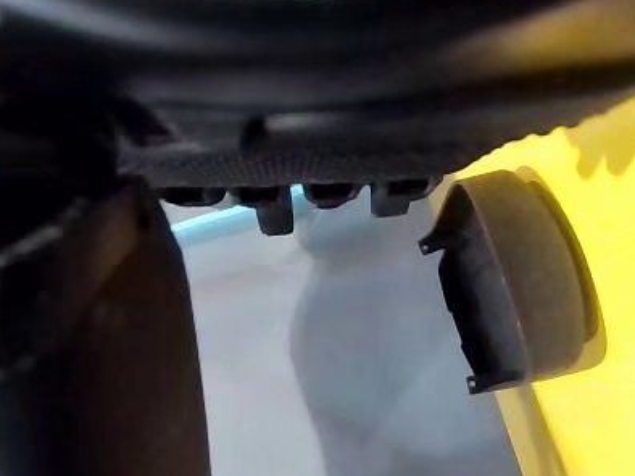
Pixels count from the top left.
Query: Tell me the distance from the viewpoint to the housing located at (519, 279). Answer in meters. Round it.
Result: About 0.25 meters
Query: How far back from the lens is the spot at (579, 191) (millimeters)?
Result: About 263 millimeters
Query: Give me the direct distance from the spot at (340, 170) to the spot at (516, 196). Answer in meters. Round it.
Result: About 0.22 meters
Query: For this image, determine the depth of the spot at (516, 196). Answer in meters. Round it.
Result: About 0.27 meters
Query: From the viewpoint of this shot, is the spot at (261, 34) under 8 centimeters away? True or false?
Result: True
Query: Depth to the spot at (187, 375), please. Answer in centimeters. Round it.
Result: About 7 centimeters
